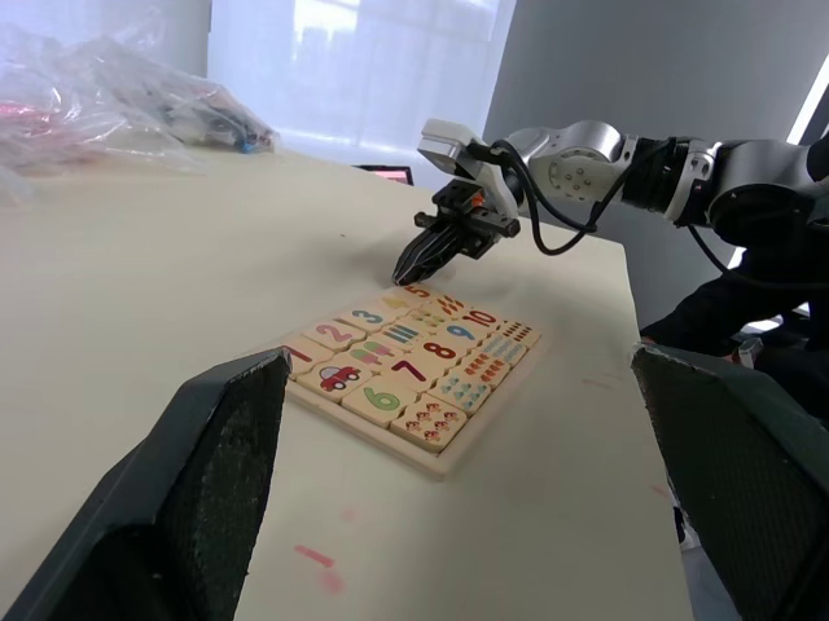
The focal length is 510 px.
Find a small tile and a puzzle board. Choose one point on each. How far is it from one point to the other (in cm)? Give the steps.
Small tile: pixel (461, 393), depth ≈ 28.2 cm
Puzzle board: pixel (412, 368), depth ≈ 29.7 cm
Offset in the image plane ≈ 3.0 cm
Depth offset = 29.7 − 28.2 = 1.5 cm
Total distance = √(offset in the image plane² + depth offset²) = √(3.0² + 1.5²) = 3.4 cm
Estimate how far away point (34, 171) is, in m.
0.47
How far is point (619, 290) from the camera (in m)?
0.55
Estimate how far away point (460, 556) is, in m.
0.19
